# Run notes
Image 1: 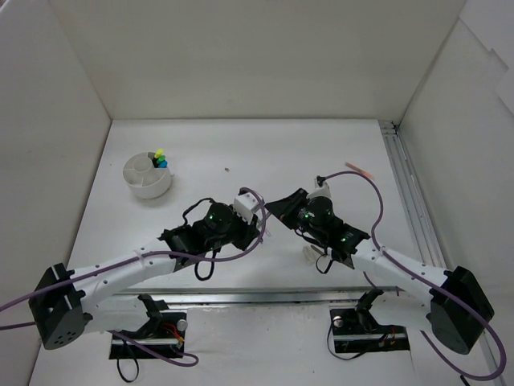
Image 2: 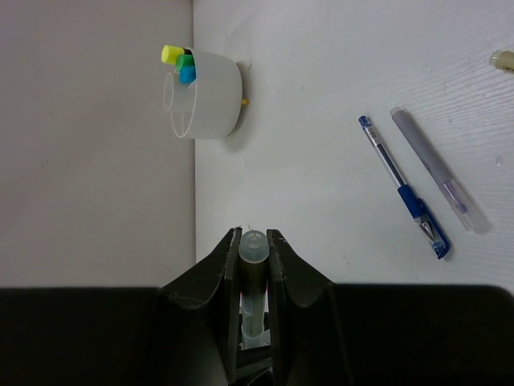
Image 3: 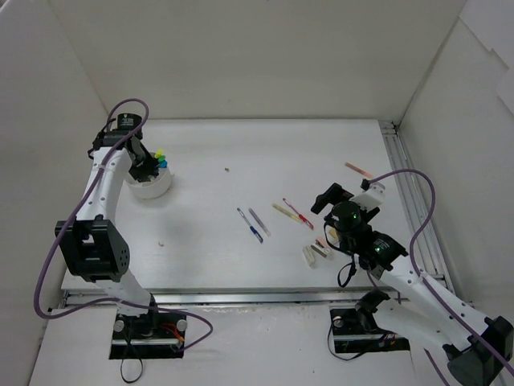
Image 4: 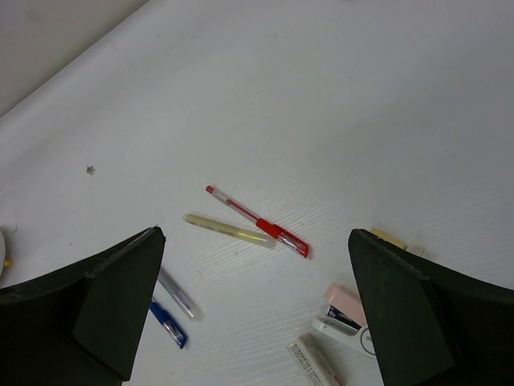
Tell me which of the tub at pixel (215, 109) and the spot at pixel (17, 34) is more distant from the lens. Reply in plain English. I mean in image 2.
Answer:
My answer is the spot at pixel (17, 34).
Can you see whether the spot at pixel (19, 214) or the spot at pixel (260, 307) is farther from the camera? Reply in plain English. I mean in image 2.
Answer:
The spot at pixel (19, 214) lies farther out.
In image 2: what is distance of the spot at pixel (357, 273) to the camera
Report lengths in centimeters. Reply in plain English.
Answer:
Looks like 32.2 cm.
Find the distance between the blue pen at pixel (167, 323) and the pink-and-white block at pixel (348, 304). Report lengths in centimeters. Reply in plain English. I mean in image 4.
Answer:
The distance is about 20.7 cm.
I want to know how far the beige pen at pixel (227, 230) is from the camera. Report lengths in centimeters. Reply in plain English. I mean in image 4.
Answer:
Looks like 35.2 cm.
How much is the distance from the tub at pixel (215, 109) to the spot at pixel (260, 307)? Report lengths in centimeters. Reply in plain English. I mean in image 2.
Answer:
Best guess: 40.4 cm.
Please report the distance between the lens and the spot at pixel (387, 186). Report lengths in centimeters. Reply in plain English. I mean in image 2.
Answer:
It's roughly 29.1 cm from the lens.
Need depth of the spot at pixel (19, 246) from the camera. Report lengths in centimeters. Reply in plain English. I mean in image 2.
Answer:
It's 59.9 cm away.
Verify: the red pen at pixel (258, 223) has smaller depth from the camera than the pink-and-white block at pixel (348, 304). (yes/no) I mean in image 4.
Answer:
no
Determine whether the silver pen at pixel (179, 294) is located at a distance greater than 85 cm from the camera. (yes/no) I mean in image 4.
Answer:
no
